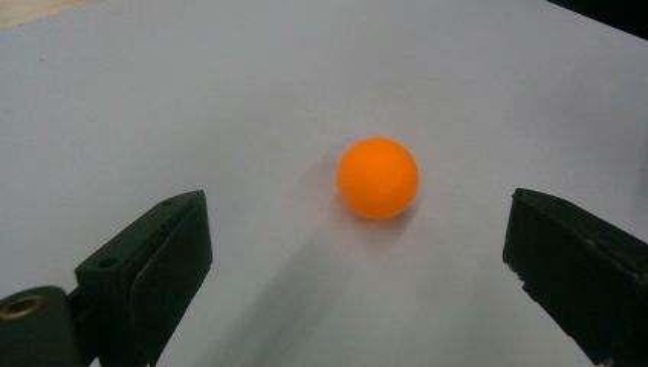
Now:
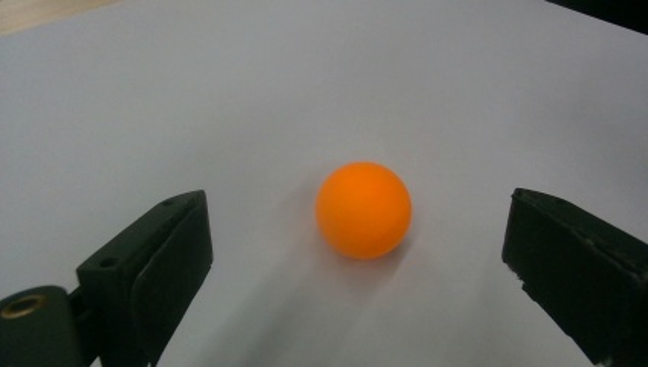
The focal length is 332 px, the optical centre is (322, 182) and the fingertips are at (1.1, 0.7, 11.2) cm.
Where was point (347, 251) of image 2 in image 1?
[363, 213]
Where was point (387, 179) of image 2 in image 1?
[399, 153]
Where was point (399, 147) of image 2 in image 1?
[407, 130]
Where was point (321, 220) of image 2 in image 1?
[342, 187]
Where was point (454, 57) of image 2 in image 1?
[456, 52]
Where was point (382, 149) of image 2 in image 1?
[392, 131]
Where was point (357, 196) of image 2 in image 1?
[374, 166]
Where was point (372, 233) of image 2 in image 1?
[385, 197]
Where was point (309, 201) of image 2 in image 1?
[330, 171]
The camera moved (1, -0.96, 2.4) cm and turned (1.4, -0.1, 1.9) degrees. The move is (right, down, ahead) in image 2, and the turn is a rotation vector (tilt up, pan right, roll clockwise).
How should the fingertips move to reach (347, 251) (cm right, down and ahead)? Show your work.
Same point in image 1: (363, 213)
Lens distortion: small
Without the rotation = (363, 213) rotated by (-1.4, 0.1, -1.9) degrees = (365, 220)
Parallax in y = 220 − 251 = -31 px
Pixels from centre = 220 − 182 = 38 px
Depth = (focal length × move down − pixels from centre × move ahead) / parallax = (332 × (-0.96) − 38 × 2.4) / (-31) = (-318.72 − 91.2) / (-31) = -409.92 / (-31) = 13.2 cm
Right of the camera = (x − centre x) × depth / focal length = (347 − 322) × 13.2 / 332 = 1.0 cm
Down from the camera = (y − centre y) × depth / focal length = (251 − 182) × 13.2 / 332 = 2.7 cm
From the fingertips = (right, down, depth) − fingertips = (1.0, 2.7, 13.2) − (1.1, 0.7, 11.2) = (-0.1, 2.0, 2.0) cm
Between the fingers? no
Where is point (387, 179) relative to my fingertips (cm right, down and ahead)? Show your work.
Same point in image 1: (399, 153)
Lens distortion: small
Without the rotation = (399, 153) rotated by (-1.4, 0.1, -1.9) degrees = (399, 159)
Parallax in y = 159 − 179 = -20 px
Pixels from centre = 159 − 182 = -23 px
Depth = (focal length × move down − pixels from centre × move ahead) / parallax = (332 × (-0.96) − (-23) × 2.4) / (-20) = (-318.72 − (-55.2)) / (-20) = -263.52 / (-20) = 13.2 cm
Right of the camera = (x − centre x) × depth / focal length = (387 − 322) × 13.2 / 332 = 2.6 cm
Down from the camera = (y − centre y) × depth / focal length = (179 − 182) × 13.2 / 332 = -0.1 cm
From the fingertips = (right, down, depth) − fingertips = (2.6, -0.1, 13.2) − (1.1, 0.7, 11.2) = (1.5, -0.8, 2.0) cm
Between the fingers? no
